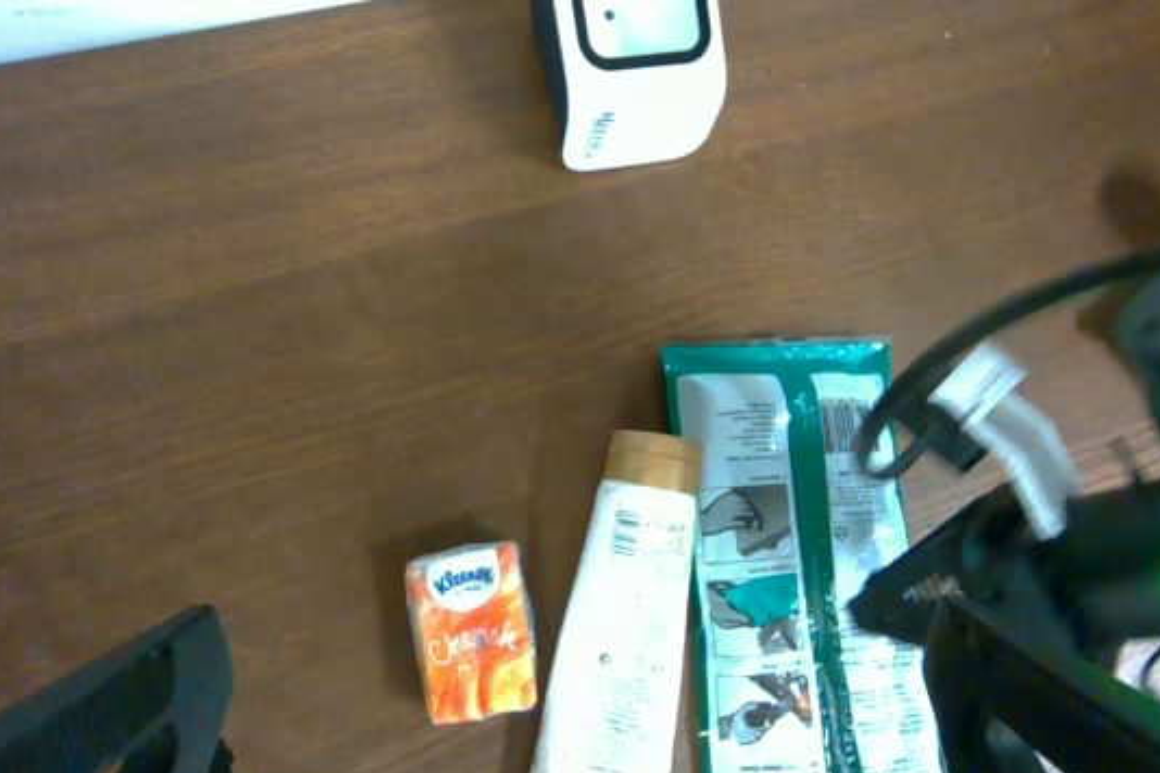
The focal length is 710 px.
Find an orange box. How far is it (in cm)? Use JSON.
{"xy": [465, 593], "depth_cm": 33.4}
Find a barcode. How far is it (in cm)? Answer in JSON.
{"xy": [843, 411], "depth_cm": 39.9}
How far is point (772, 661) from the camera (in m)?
0.362
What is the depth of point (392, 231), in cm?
38.8
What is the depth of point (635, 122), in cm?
38.2
